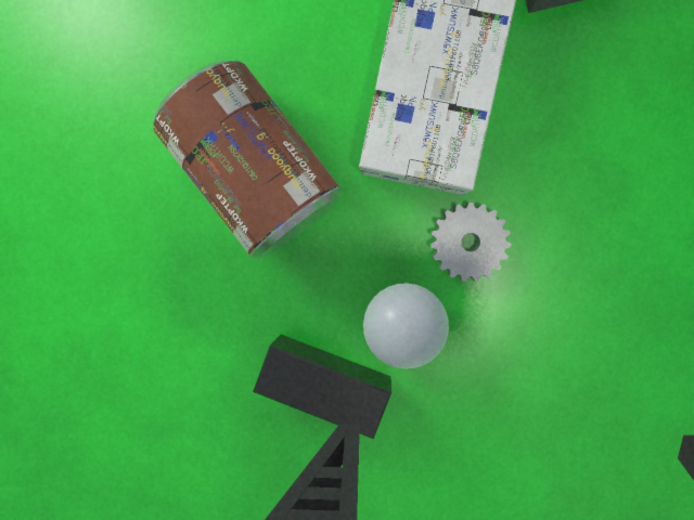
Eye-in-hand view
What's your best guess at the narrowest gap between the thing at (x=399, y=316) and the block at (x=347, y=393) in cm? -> 1.4 cm.
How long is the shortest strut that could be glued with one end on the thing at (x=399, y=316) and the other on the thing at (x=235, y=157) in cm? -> 6.6 cm.
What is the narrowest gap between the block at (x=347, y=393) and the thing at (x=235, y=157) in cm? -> 5.7 cm.
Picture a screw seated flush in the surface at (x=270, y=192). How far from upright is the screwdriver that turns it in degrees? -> 5 degrees.
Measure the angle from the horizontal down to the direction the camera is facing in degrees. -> 85 degrees.
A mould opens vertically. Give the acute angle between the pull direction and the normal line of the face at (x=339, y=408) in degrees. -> 0 degrees.
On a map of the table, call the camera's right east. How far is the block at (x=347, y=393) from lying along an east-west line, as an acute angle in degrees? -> 20 degrees.
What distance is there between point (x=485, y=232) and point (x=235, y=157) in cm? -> 17.3 cm.
